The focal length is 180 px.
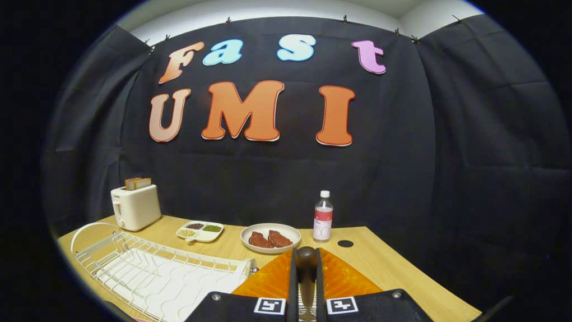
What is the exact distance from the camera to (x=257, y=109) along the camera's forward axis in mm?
729

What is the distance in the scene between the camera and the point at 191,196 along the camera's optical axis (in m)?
0.739

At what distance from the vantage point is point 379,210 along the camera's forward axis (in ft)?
2.319

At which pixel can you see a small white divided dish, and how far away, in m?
(200, 231), 0.501 m

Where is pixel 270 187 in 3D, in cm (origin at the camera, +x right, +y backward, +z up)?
(-6.4, -72.5, -12.1)

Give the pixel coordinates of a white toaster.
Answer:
(135,206)

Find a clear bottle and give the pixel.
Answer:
(323,217)

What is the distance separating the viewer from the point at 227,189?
0.732 metres

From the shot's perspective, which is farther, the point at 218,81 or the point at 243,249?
the point at 218,81

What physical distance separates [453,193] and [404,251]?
17.11 inches

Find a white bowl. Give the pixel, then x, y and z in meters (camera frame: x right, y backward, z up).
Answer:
(271, 237), at (-0.048, -0.496, -0.256)

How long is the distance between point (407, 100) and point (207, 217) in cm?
112.8

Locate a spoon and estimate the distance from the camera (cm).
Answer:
(306, 279), 10.2 cm

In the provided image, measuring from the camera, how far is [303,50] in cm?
72.9

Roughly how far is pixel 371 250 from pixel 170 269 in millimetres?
529

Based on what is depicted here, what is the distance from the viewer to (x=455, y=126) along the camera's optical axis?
54.1 cm

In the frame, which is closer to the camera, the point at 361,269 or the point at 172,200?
the point at 361,269

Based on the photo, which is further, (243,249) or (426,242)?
(426,242)

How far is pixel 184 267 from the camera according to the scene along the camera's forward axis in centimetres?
29.7

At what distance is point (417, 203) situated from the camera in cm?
69.3

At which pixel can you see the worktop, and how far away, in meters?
(406, 279), 0.256 meters

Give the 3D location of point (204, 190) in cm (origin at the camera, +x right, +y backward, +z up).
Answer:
(-36.0, -73.6, -13.9)

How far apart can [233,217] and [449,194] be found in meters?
0.959
